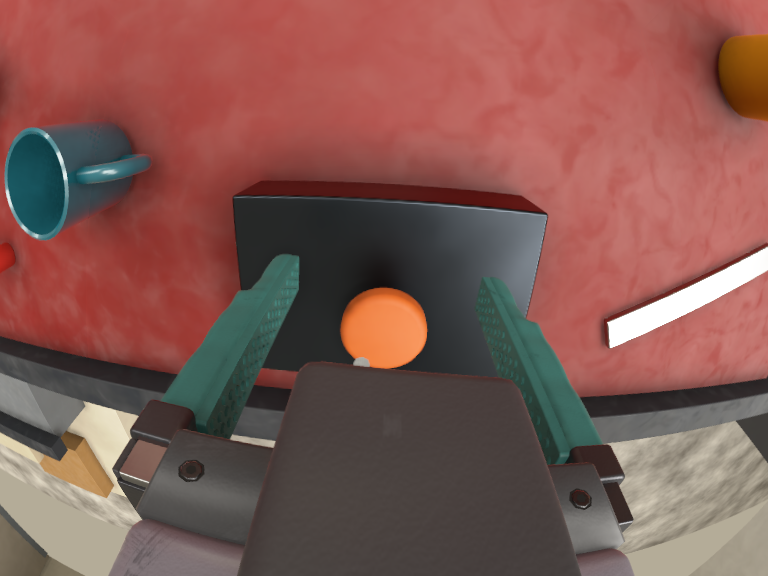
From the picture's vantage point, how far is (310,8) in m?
0.193

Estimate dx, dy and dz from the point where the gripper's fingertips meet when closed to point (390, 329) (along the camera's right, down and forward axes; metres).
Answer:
(0.001, 0.023, 0.017)

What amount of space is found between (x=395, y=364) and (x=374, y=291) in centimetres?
4.1

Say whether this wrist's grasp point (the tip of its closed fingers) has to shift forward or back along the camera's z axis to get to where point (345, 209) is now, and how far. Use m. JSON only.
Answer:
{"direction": "forward", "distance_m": 0.032}

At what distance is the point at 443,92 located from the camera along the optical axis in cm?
21.6

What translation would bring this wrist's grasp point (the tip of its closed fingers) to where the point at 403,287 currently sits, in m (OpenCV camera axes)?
(0.009, 0.002, 0.051)

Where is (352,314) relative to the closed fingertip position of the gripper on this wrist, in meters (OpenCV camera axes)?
(-0.018, 0.015, 0.014)

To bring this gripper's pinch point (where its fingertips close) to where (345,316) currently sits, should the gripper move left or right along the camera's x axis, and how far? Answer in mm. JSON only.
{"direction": "left", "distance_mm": 21}

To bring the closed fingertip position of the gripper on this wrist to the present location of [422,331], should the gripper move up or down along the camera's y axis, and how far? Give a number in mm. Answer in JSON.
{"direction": "down", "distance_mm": 24}

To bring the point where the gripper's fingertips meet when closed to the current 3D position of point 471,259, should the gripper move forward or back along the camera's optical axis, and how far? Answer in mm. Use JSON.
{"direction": "forward", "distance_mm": 43}

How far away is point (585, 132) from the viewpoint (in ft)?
0.725

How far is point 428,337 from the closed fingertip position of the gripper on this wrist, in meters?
0.078

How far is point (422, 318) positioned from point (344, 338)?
0.040 meters

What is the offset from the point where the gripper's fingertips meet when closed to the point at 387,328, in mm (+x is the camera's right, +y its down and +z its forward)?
(-1, 22, 17)

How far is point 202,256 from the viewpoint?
10.56 inches

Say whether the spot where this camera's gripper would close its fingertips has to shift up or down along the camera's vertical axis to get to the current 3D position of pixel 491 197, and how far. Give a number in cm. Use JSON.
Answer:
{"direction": "up", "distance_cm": 5.3}

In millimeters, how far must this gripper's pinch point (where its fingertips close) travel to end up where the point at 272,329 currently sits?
60

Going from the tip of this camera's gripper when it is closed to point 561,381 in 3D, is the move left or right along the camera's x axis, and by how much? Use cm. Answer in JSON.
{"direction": "right", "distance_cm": 5.0}

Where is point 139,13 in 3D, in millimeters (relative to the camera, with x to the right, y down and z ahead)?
(-179, -200, 185)

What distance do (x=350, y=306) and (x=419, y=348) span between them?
0.041m
